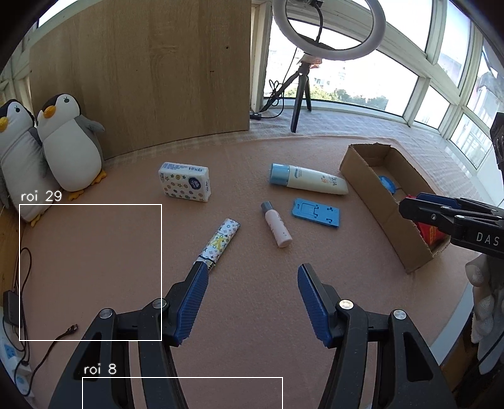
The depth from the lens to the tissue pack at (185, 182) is 26.0 cm.
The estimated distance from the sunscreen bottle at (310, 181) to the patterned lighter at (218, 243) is 17.7 cm.
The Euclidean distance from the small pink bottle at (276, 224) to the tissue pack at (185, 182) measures 14.0 cm.
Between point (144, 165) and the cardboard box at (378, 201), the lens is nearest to the cardboard box at (378, 201).
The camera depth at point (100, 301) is 18.1 cm.
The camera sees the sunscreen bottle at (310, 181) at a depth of 30.5 cm.
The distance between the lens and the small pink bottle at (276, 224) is 25.7 cm.
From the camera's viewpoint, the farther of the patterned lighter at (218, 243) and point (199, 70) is point (199, 70).
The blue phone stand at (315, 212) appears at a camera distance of 29.0 cm.
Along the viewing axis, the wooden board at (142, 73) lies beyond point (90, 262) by 5.4 cm.
